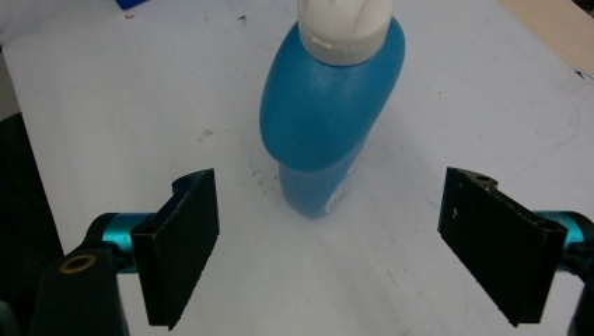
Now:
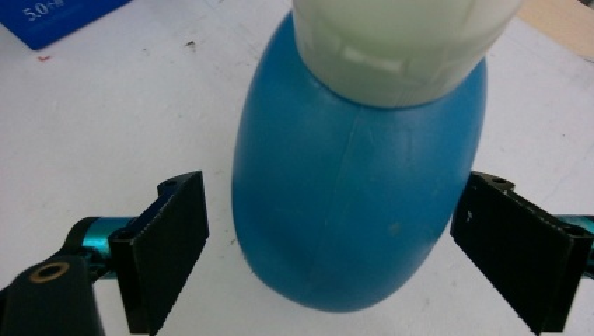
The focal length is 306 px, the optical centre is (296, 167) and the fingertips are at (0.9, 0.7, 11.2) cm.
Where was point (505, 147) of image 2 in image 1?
[483, 135]
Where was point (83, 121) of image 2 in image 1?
[154, 69]
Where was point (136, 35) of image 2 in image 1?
[201, 5]
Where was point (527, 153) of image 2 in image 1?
[502, 143]
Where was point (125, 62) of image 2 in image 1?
[190, 26]
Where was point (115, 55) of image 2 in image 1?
[183, 20]
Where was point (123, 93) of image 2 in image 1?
[186, 51]
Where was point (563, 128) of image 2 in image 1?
[539, 126]
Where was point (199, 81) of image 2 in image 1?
[245, 49]
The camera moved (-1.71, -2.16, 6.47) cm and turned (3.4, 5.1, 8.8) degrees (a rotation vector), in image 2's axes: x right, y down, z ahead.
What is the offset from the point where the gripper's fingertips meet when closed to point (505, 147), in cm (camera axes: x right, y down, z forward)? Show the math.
Same point in image 1: (483, 135)
Lens distortion: small
Without the rotation = (483, 135) rotated by (-3.4, -5.1, -8.8) degrees = (441, 130)
Disparity in x = 441 - 505 = -64 px
Pixels from centre = 441 - 296 = 145 px
Depth = (focal length * move right - pixels from centre * move ahead) / disparity = (306 * (-1.71) - 145 * 6.47) / (-64) = (-523.26 - 938.15) / (-64) = -1461.41 / (-64) = 22.8 cm
Right of the camera = (x - centre x) * depth / focal length = (505 - 296) * 22.8 / 306 = 15.6 cm
Down from the camera = (y - centre y) * depth / focal length = (147 - 167) * 22.8 / 306 = -1.5 cm
Offset = (right, down, depth) - fingertips = (15.6, -1.5, 22.8) - (0.9, 0.7, 11.2) = (14.7, -2.2, 11.6) cm
Between the fingers? no
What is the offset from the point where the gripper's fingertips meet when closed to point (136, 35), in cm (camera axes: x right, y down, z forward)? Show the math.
Same point in image 1: (201, 5)
Lens distortion: small
Without the rotation = (201, 5) rotated by (-3.4, -5.1, -8.8) degrees = (151, 41)
Disparity in x = 151 - 136 = 15 px
Pixels from centre = 151 - 296 = -145 px
Depth = (focal length * move right - pixels from centre * move ahead) / disparity = (306 * (-1.71) - (-145) * 6.47) / 15 = (-523.26 - (-938.15)) / 15 = 414.89 / 15 = 27.7 cm
Right of the camera ~ -14.7 cm
Down from the camera ~ -12.1 cm
Offset = (right, down, depth) - fingertips = (-14.7, -12.1, 27.7) - (0.9, 0.7, 11.2) = (-15.6, -12.8, 16.5) cm
Between the fingers? no
